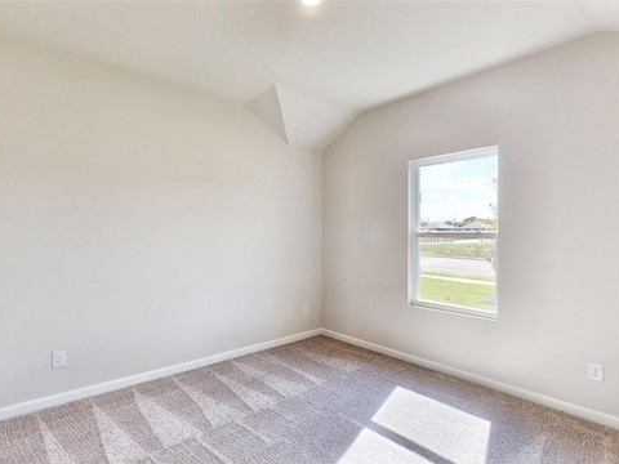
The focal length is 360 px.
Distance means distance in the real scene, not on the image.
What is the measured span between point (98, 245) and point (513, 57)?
11.2ft

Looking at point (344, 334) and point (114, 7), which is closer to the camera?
point (114, 7)

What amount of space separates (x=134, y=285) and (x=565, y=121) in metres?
3.43

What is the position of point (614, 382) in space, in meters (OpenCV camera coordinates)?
(1.93, 0.95, 2.26)

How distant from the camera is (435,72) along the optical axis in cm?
286

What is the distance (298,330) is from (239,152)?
6.75 feet

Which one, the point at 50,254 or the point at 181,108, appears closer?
the point at 50,254

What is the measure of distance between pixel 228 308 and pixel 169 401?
3.36 ft

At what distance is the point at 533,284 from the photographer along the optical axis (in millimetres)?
2620

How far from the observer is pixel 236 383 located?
2.97 metres

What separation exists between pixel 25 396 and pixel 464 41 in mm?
3820

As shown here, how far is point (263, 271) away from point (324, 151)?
5.18 ft

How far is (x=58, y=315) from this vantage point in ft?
8.65

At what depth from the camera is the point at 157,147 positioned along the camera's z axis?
308cm

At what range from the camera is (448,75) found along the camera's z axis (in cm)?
291

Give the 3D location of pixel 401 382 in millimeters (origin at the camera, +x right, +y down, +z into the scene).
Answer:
(763, 1240, 2978)

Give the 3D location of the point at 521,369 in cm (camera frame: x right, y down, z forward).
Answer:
(159, 103, 268)

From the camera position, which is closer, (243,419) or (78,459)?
(78,459)

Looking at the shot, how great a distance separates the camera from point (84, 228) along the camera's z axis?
2.74 meters

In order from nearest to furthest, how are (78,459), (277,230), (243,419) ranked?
(78,459) → (243,419) → (277,230)

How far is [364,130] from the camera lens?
3826mm

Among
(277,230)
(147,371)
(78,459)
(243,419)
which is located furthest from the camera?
(277,230)

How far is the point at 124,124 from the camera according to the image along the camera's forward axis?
2919mm
